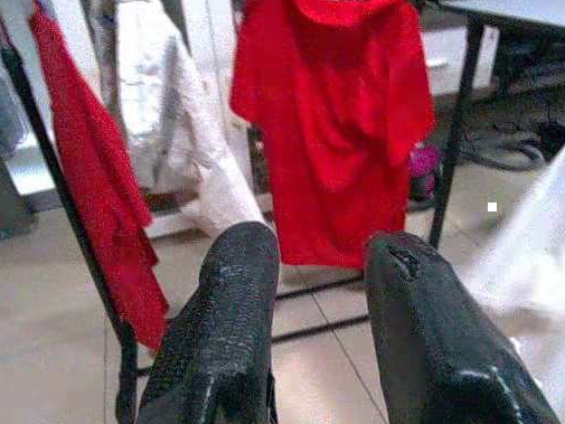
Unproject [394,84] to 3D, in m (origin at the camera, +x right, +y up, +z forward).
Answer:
(0.186, 0.212, 0.752)

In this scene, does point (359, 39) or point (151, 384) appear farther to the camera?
point (359, 39)

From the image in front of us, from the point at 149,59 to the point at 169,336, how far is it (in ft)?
2.047

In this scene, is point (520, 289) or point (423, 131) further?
point (423, 131)

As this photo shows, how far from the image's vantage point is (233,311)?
0.066m

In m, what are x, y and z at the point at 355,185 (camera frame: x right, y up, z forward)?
(0.143, 0.052, 0.893)

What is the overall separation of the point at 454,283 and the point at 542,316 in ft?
1.251

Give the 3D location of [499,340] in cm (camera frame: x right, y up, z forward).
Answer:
(3.0, -1.8, 6.3)

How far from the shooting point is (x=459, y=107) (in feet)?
3.281

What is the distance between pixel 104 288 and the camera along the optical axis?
0.926 m

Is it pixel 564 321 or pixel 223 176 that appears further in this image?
pixel 223 176

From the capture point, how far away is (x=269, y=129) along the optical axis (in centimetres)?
92.1

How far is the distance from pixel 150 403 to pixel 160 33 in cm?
63.7

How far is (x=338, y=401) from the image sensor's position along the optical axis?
924mm

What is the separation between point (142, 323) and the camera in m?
0.811

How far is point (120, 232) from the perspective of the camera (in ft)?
2.231

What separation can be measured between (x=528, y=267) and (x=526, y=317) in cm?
4.3

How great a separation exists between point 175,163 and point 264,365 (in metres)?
0.697

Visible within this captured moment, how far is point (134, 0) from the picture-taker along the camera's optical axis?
60.6cm

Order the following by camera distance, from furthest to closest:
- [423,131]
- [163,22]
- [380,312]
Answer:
[423,131] > [163,22] > [380,312]

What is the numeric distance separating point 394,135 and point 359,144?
0.258ft

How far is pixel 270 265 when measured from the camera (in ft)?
0.275

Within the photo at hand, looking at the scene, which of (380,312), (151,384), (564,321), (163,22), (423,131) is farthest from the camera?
(423,131)
